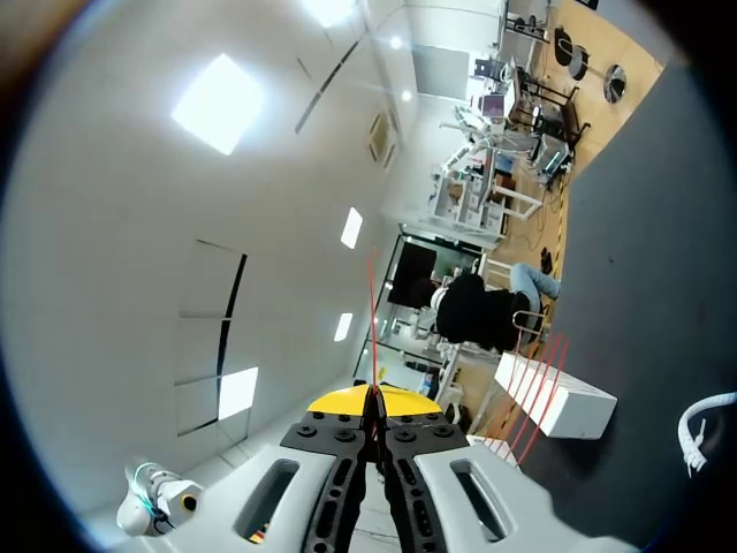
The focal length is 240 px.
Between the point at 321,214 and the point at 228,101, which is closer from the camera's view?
the point at 228,101

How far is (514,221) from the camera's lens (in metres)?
3.58

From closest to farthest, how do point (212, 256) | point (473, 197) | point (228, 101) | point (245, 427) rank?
point (228, 101)
point (212, 256)
point (245, 427)
point (473, 197)

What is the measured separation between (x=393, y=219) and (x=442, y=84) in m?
3.64

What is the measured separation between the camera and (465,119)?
8.404 ft

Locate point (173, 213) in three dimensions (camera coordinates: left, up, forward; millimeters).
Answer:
(1294, 437, 1112)

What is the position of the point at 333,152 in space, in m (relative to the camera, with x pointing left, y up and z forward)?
(0.513, 1.588, 2.663)

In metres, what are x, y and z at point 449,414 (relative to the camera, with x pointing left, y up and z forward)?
(-1.039, -1.842, 2.913)

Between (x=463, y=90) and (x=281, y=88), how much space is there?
15.818ft

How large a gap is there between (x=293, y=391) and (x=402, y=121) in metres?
5.50

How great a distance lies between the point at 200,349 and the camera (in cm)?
161.9

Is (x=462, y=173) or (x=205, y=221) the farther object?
(x=462, y=173)

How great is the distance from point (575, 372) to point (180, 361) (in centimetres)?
224.7

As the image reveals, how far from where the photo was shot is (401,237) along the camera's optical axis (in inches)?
219.83

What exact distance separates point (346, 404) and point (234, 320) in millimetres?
2342

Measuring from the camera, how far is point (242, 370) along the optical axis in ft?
7.35

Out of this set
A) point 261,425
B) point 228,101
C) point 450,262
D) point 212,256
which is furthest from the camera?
point 450,262

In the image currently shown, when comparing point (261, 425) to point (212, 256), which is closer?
point (212, 256)

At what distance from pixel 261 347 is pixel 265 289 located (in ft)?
2.35

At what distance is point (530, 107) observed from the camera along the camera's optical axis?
106.56 inches

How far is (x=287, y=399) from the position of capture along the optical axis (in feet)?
11.29

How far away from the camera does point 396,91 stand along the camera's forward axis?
346.2 centimetres

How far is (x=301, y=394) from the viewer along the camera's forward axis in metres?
3.89
